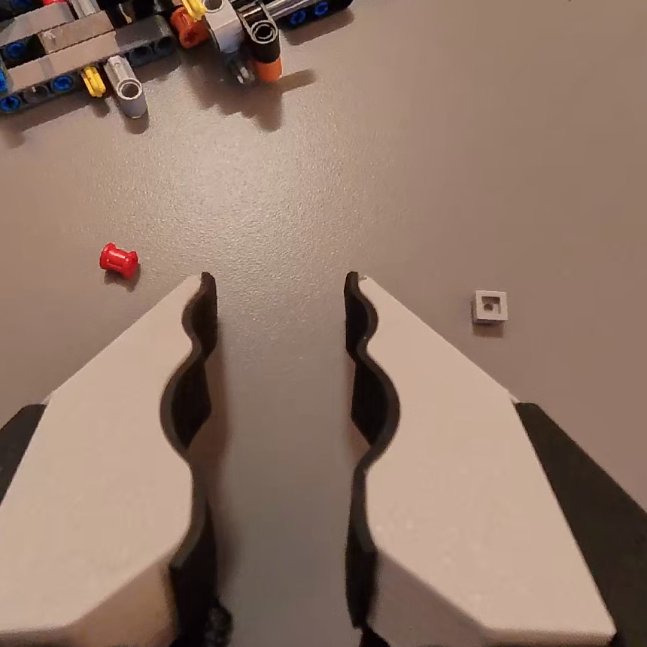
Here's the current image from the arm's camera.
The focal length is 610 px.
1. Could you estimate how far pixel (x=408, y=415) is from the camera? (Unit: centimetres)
About 9.2 cm from the camera.
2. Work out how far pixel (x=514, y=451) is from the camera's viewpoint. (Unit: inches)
Depth: 3.4 in.
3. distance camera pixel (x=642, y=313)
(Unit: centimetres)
Close to 17.1 cm.
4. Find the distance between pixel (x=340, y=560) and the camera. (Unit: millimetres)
144 mm, roughly.
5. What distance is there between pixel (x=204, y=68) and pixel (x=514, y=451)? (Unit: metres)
My estimate is 0.151 m.
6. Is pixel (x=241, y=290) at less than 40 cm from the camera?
Yes.
